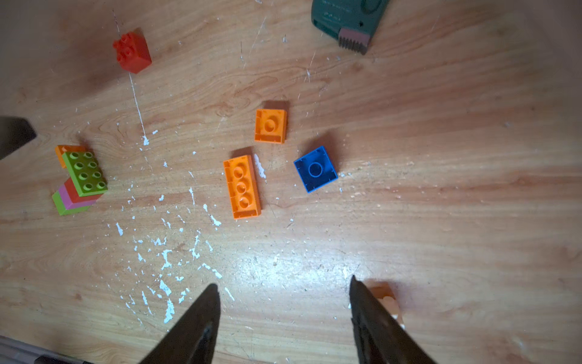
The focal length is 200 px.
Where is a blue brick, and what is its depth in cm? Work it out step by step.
Pixel: (314, 166)
Edge pixels: (300, 177), (330, 161)
Apparent size = sqrt((330 - 300)**2 + (177 - 161)**2) = 34 px
Real size ~ 3.2 cm
Depth = focal length * real size / apparent size = 200 * 3.2 / 34 = 18.8 cm
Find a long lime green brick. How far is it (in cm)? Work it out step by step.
Pixel: (81, 163)
Edge pixels: (76, 152), (94, 194)
Apparent size = sqrt((94 - 76)**2 + (194 - 152)**2) = 46 px
Real size ~ 6.5 cm
Depth = focal length * real size / apparent size = 200 * 6.5 / 46 = 28.3 cm
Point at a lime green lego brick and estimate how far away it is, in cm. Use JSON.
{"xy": [57, 200], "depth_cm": 30.6}
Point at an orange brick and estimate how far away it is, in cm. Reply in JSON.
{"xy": [239, 171], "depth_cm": 23.2}
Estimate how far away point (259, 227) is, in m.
0.240
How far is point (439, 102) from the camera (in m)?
0.176
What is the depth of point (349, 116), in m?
0.199
